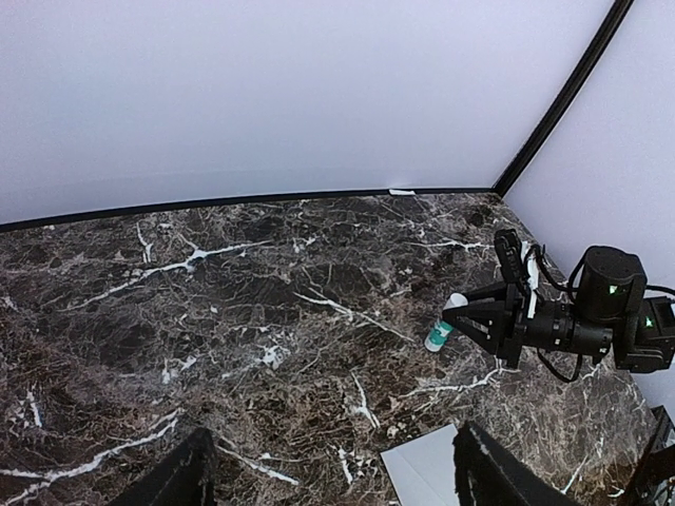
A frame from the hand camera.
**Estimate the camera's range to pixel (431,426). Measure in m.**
0.387 m

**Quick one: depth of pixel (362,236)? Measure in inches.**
22.3 in

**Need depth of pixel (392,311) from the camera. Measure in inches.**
19.2 in

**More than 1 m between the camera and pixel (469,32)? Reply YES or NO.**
NO

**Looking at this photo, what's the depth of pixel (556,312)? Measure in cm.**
34.1 cm

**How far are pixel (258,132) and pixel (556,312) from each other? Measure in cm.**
44.7 cm

